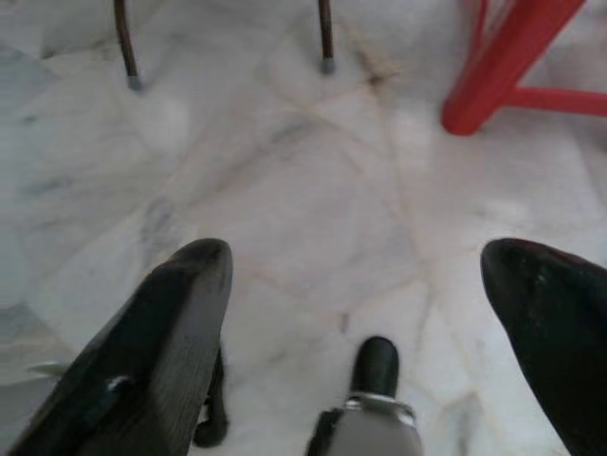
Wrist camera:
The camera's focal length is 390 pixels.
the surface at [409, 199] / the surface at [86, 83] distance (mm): 744
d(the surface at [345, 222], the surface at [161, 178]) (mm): 378
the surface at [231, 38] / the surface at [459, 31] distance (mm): 479
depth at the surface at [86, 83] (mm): 853
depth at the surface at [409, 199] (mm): 686
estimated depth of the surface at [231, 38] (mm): 838
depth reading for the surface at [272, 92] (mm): 785
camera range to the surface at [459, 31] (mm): 778
